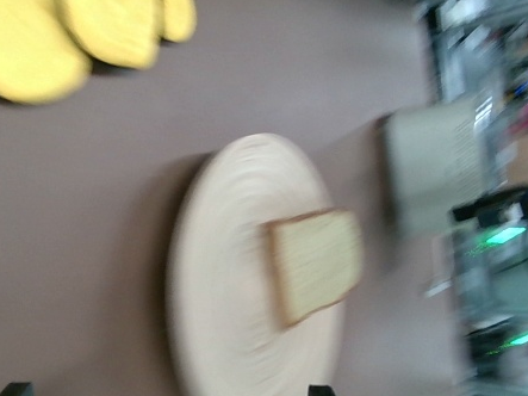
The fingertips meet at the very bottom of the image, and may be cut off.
gripper lateral delta to the slice at (315, 247) = Right: 5 inches
the slice at (315, 247) distance to camera = 19 inches
